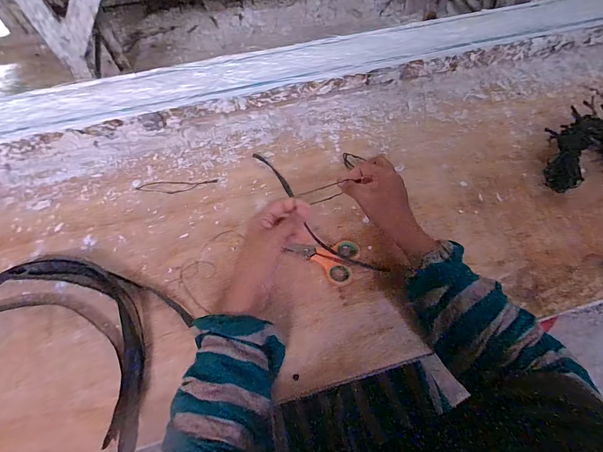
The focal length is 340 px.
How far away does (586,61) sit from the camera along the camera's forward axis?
664mm

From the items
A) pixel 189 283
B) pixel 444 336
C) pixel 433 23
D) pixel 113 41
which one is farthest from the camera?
pixel 113 41

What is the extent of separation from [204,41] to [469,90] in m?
1.92

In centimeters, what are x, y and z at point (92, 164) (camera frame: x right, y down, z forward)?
(-34.6, -10.3, 59.1)

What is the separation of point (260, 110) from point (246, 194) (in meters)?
0.19

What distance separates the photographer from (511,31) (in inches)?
24.18

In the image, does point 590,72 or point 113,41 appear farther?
point 113,41

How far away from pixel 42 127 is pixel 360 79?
0.54 meters

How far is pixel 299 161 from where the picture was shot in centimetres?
57.3

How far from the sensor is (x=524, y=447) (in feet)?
1.07

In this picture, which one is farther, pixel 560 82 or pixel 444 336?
pixel 560 82

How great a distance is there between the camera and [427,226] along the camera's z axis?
0.50 metres

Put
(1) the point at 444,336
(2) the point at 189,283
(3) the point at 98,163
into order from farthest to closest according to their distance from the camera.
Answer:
(3) the point at 98,163
(2) the point at 189,283
(1) the point at 444,336

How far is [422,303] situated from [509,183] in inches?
10.57

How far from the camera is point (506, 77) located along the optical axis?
654 millimetres

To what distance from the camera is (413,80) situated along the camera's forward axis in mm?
656

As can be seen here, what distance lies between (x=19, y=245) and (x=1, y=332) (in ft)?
0.43

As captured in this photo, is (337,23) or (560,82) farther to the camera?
(337,23)

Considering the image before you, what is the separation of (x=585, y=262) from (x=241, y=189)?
0.51 metres

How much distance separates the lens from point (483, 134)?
586 mm

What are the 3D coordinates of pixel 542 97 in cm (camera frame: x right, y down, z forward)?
(45.5, -24.2, 62.1)

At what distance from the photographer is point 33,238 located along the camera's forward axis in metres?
0.53

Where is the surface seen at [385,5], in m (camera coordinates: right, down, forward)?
(0.548, -1.425, 2.189)
